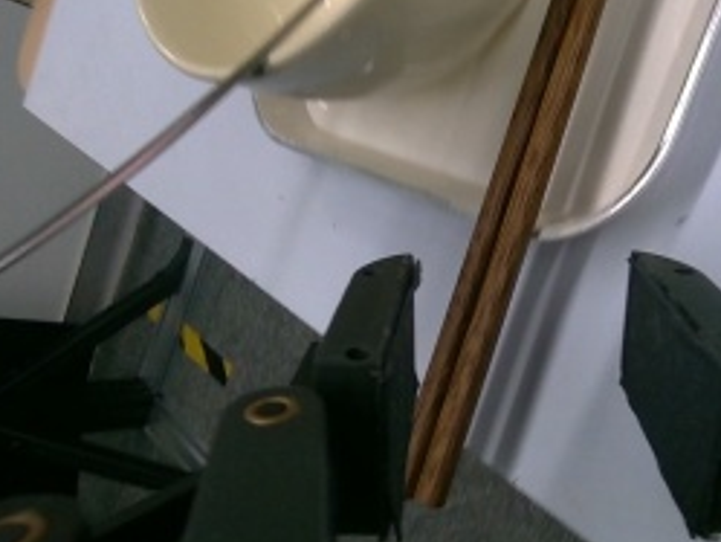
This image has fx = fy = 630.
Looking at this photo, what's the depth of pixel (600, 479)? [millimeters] about 144 millimeters
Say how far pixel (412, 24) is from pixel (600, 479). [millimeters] about 113 millimeters
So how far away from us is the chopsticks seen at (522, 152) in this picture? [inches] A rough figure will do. about 6 inches
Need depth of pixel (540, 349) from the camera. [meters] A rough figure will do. about 0.16 meters
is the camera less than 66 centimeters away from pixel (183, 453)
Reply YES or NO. NO
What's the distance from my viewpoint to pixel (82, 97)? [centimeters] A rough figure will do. about 36 centimeters
